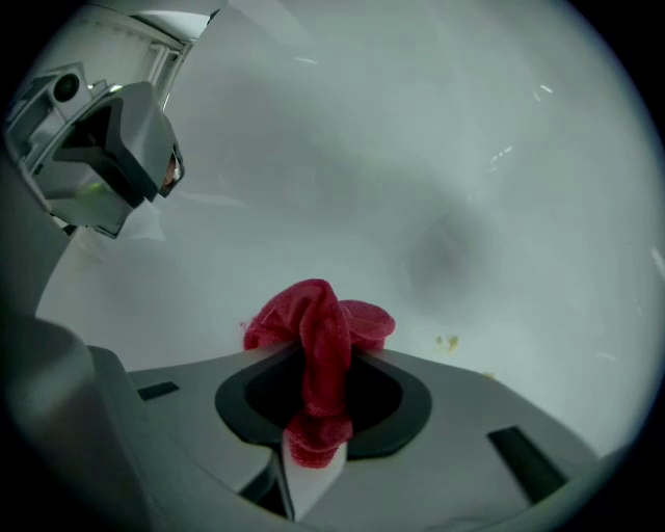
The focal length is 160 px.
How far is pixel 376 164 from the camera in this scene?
6.60 inches

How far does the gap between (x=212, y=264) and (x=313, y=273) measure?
0.118 meters

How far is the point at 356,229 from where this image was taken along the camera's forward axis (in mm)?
173

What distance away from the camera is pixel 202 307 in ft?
0.496

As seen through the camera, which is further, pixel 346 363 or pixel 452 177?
pixel 452 177

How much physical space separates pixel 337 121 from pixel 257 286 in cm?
21.8

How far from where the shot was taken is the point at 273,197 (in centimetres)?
16.1

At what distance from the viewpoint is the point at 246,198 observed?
6.19 inches

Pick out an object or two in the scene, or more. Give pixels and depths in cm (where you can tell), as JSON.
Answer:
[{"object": "tub wall", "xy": [468, 157]}, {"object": "bunched red cloth", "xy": [317, 316], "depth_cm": 9.5}]

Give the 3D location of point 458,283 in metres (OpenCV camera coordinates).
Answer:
(0.167, 0.023, 0.176)

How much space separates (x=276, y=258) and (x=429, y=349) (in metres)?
0.210

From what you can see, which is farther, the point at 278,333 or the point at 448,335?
the point at 448,335

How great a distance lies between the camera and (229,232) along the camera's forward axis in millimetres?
154

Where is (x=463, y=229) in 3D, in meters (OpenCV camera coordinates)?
(0.188, -0.053, 0.184)

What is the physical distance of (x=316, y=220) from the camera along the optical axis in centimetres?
16.8

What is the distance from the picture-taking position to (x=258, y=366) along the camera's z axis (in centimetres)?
6.3

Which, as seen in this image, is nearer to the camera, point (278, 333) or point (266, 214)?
point (278, 333)

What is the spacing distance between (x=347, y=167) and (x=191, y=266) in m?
0.219
